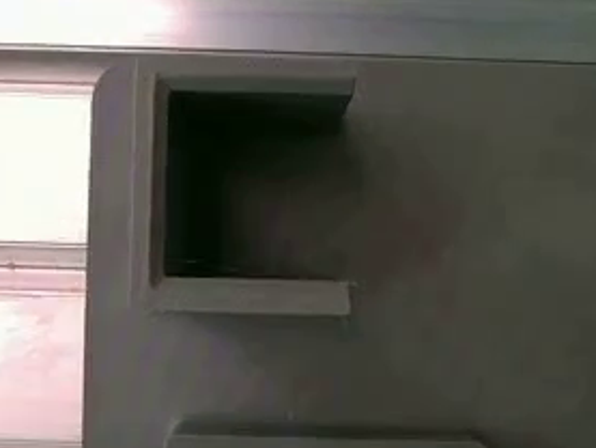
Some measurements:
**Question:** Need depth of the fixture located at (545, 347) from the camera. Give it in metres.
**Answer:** 0.167 metres

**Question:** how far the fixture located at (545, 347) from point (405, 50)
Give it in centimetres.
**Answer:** 6.5 centimetres

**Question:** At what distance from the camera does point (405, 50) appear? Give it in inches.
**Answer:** 6.9 inches

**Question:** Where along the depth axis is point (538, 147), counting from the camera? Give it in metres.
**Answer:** 0.169 metres

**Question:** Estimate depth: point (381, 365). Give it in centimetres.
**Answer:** 16.5 centimetres

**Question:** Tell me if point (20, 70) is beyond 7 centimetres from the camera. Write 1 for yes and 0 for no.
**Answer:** 1

